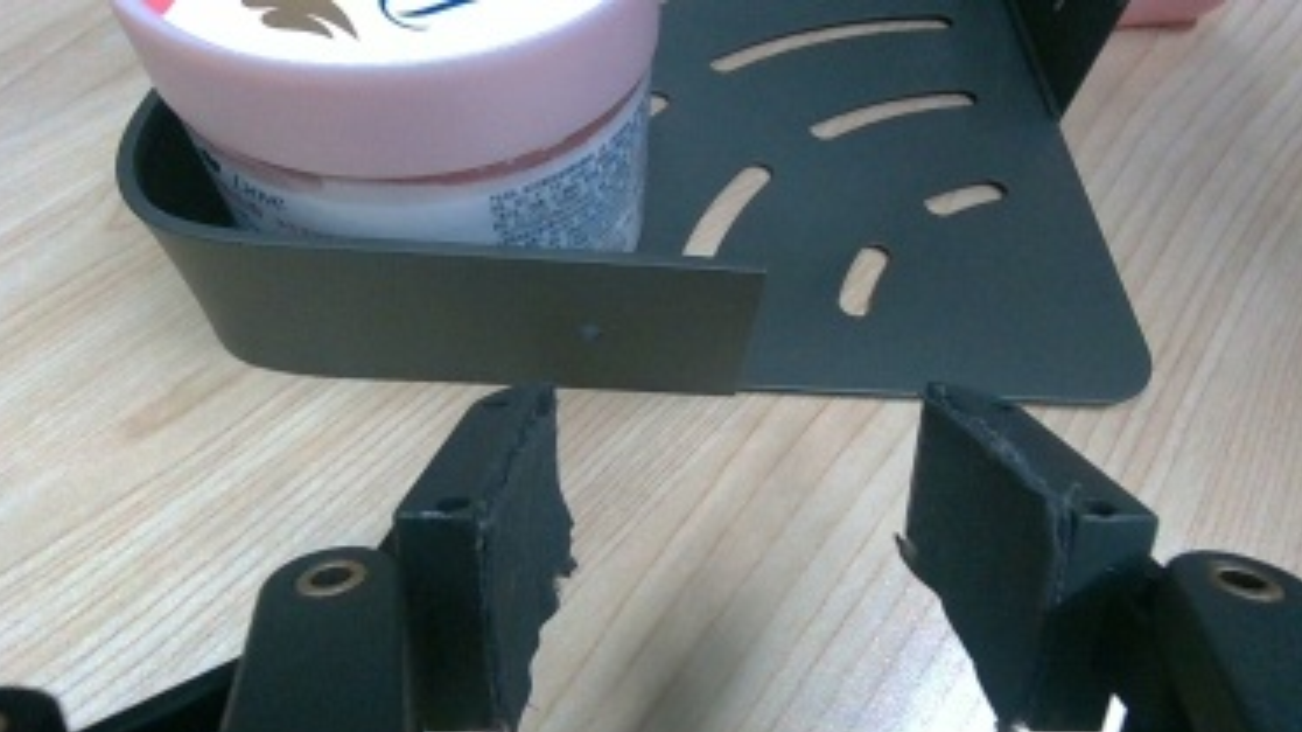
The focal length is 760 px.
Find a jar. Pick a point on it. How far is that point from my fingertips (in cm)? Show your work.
Where the fingertips would meet: pixel (733, 471), depth ≈ 11.4 cm
Jar: pixel (435, 120), depth ≈ 11.6 cm
Forward = object depth - fingertip depth = 11.6 - 11.4 = 0.2 cm
Right of the fingertips ≈ -4.5 cm
Down from the fingertips ≈ -5.4 cm
Total distance = √(forward² + right² + down²) = √(0.2² + (-4.5)² + (-5.4)²) = 7.0 cm
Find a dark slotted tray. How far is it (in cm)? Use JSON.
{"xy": [999, 313], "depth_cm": 18.6}
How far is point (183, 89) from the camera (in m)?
0.117
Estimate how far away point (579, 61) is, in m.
0.122
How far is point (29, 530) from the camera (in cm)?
14.3
